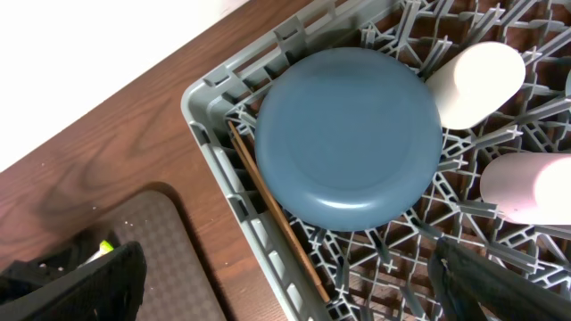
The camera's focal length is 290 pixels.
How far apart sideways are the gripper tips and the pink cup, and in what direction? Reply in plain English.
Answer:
Around 21.2cm right.
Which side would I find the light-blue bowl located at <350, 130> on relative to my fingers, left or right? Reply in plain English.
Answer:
right
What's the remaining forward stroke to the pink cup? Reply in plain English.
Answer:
Roughly 15.1cm.
